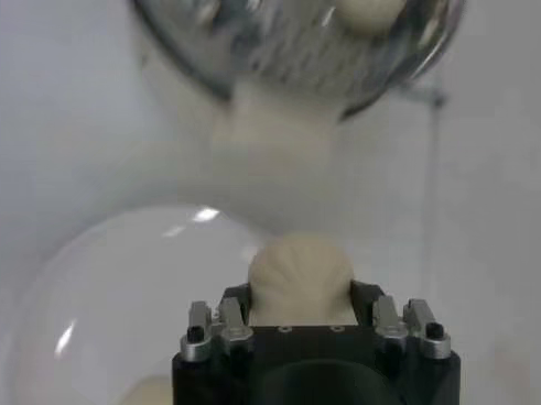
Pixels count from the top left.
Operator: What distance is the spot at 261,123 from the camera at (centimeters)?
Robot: 26.6
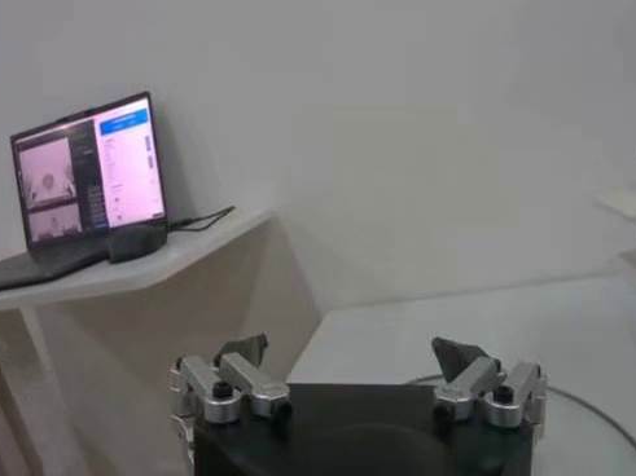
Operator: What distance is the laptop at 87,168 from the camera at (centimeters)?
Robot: 85.0
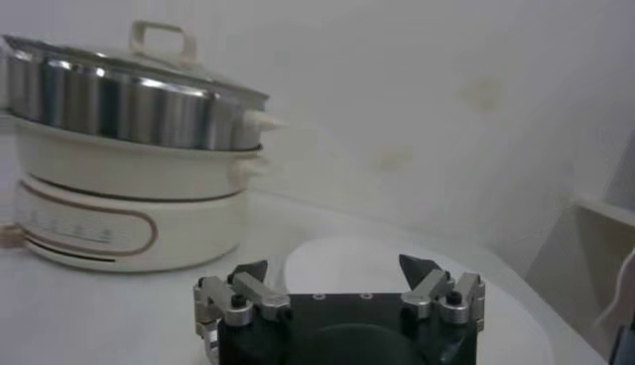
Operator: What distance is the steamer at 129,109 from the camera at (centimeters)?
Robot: 30.8
